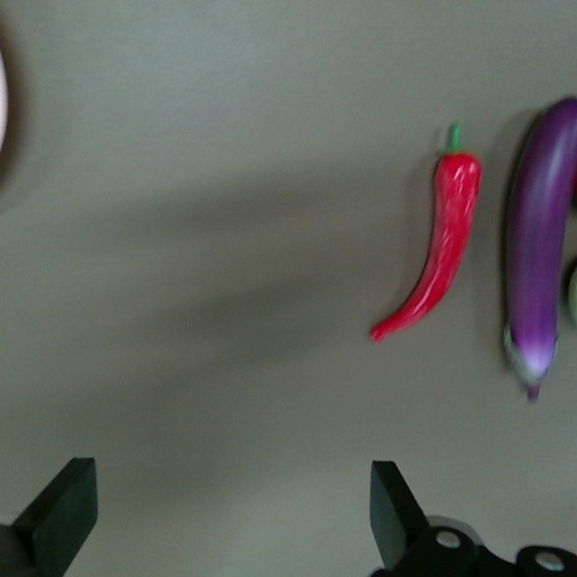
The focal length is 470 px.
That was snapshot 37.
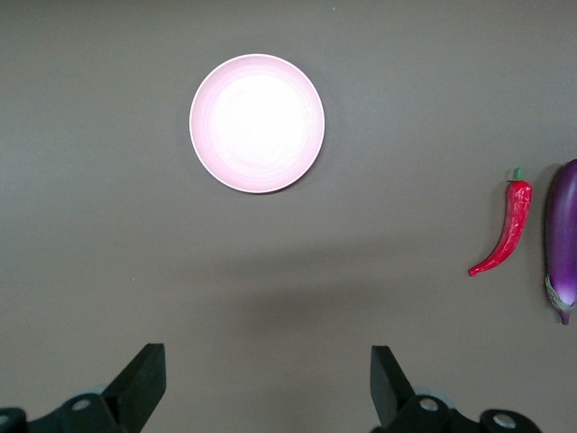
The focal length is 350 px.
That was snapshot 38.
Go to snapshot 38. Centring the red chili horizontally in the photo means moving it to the left.
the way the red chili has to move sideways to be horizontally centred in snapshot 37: left.
